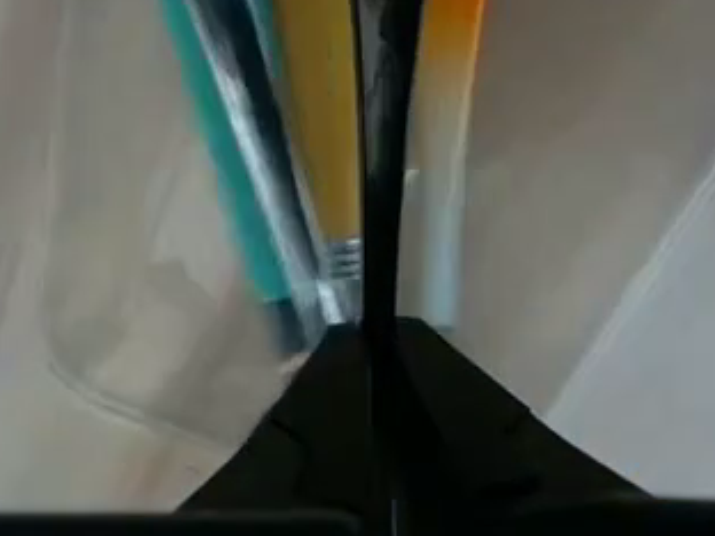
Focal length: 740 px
Quick one: depth of pixel (x=129, y=502)?
(a) 17.6 inches
(b) 8.4 inches
(b) 8.4 inches
Quick one: depth of pixel (x=218, y=209)?
(a) 3.7 inches
(b) 6.0 inches
(c) 15.7 inches
(d) 9.7 inches
(b) 6.0 inches
Quick one: depth of pixel (x=83, y=461)?
(a) 5.0 inches
(b) 8.2 inches
(b) 8.2 inches
Quick one: depth of pixel (x=537, y=205)?
(a) 3.0 inches
(b) 10.2 inches
(c) 5.5 inches
(c) 5.5 inches
Quick one: depth of pixel (x=624, y=436)?
(a) 6.5 inches
(b) 3.5 inches
(c) 1.0 inches
(d) 1.9 inches
(a) 6.5 inches
Quick one: depth of pixel (x=496, y=202)?
(a) 5.5 inches
(b) 3.1 inches
(a) 5.5 inches
Q: distance between pixel (x=129, y=502) and pixel (x=624, y=436)?
(a) 5.3 inches
(b) 9.3 inches
(a) 5.3 inches
